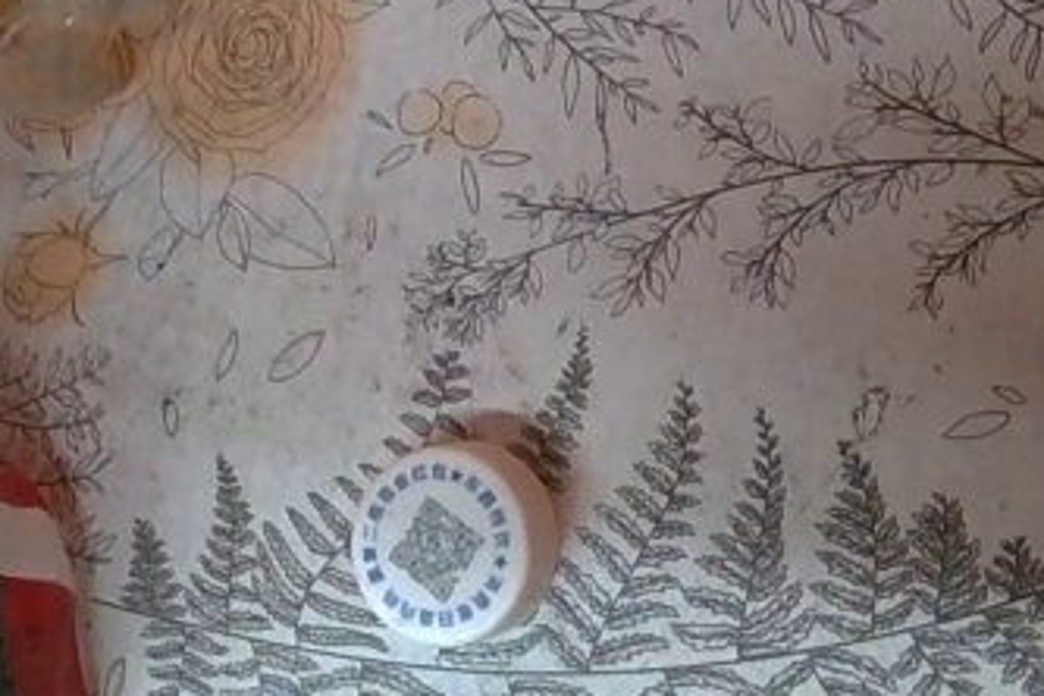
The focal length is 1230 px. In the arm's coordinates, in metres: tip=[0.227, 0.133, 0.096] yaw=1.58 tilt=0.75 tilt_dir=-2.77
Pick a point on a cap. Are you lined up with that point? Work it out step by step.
Cap: pixel (459, 543)
Spot straight below the gripper: (740, 566)
Offset right in the image ≈ -0.039 m
Offset up in the image ≈ 0.003 m
Image right, in the arm's axes = (cos(yaw), sin(yaw)) = (cos(1.58), sin(1.58)) = (-0.009, 1.000)
Image up, in the arm's axes = (-sin(yaw), cos(yaw)) = (-1.000, -0.009)
Move = offset right * image right + offset up * image up = -0.039 * (-0.009, 1.000) + 0.003 * (-1.000, -0.009) = (-0.003, -0.039) m
Target = tip + move = (0.227, 0.133) + (-0.003, -0.039) = (0.224, 0.094) m
Distance to move = sqrt((-0.003)^2 + (-0.039)^2) = 0.039 m
Lined up (within 0.02 m)? 0.039 >= 0.02, so no
